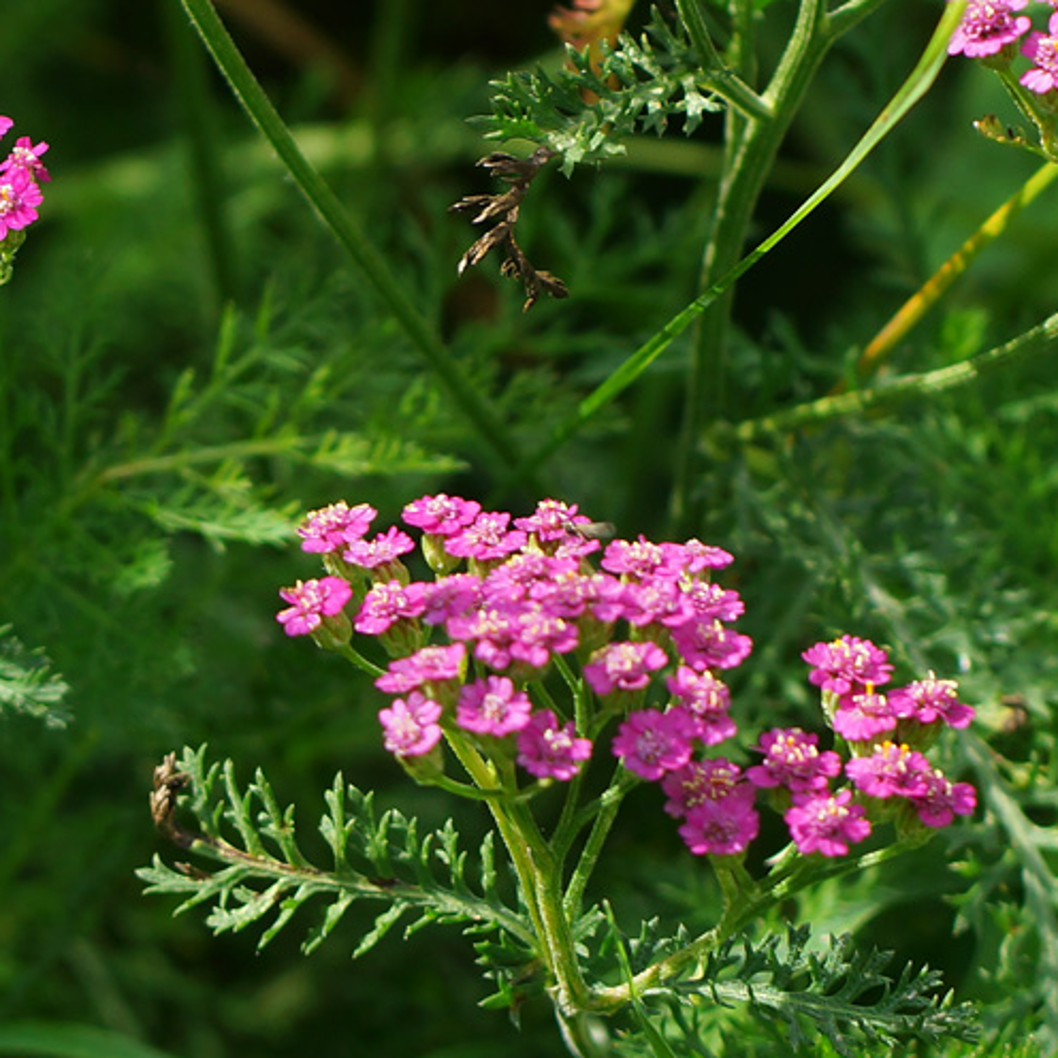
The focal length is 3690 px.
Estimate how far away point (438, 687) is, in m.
0.31
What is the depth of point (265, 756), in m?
0.43
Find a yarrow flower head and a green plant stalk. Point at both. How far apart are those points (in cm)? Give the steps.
Yarrow flower head: pixel (611, 670), depth ~ 30.8 cm
Green plant stalk: pixel (259, 101), depth ~ 33.0 cm
Difference in the image plane ~ 5.7 cm
Depth difference = 33.0 - 30.8 = 2.2 cm
Distance = sqrt(difference in the image plane**2 + depth difference**2) = sqrt(5.7**2 + 2.2**2) = 6.1 cm
